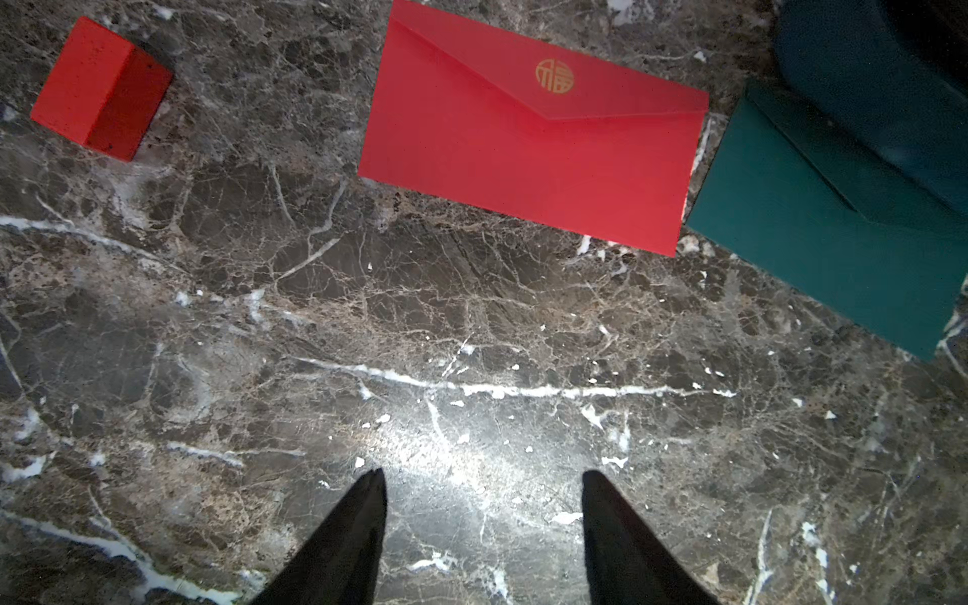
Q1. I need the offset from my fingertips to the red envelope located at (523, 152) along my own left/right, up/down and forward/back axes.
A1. right 0.032 m, then up 0.065 m, then forward 0.180 m

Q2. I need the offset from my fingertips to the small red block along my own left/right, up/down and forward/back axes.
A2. left 0.198 m, then up 0.098 m, then forward 0.143 m

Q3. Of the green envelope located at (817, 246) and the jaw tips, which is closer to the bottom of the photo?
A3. the jaw tips

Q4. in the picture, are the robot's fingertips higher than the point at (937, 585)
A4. yes

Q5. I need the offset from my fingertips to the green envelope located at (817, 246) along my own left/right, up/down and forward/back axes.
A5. right 0.250 m, then up 0.006 m, then forward 0.172 m

